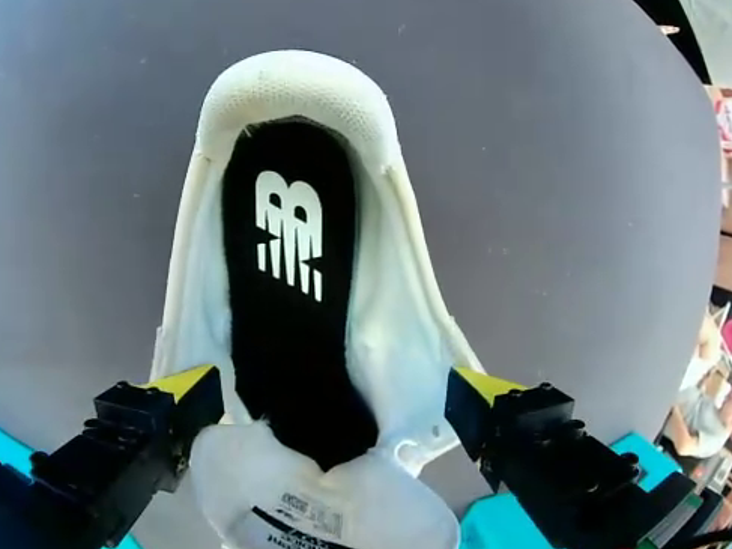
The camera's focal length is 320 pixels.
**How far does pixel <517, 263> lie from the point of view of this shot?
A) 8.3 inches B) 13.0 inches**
A)

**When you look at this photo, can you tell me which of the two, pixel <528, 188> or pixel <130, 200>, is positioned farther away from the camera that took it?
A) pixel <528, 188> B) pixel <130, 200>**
A)

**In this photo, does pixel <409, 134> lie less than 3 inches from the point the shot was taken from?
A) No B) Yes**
A)

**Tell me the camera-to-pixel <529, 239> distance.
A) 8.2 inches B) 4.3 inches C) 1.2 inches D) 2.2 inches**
A)

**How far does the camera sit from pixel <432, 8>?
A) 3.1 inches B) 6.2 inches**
B)

